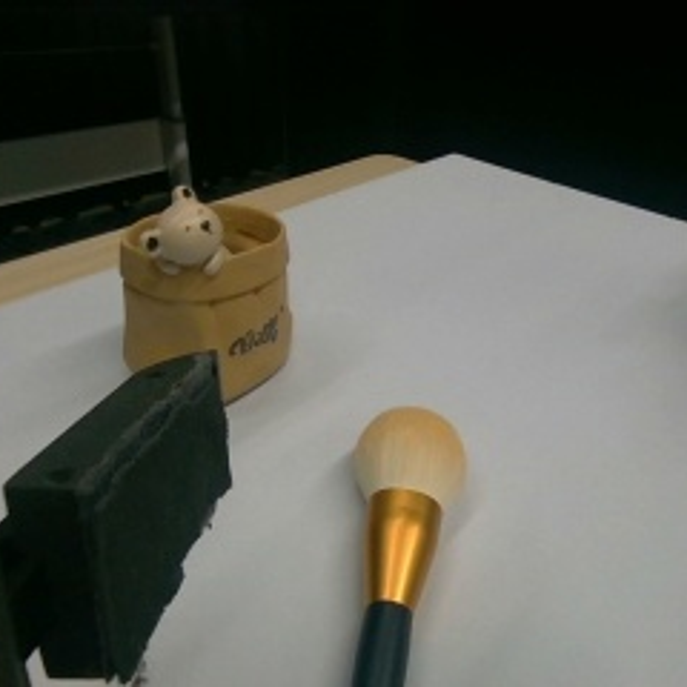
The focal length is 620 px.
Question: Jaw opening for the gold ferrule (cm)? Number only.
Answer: 2.4

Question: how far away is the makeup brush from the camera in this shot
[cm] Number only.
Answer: 24.6

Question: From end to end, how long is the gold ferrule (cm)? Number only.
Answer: 4.2

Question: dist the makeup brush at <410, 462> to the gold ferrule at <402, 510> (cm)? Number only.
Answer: 2.1

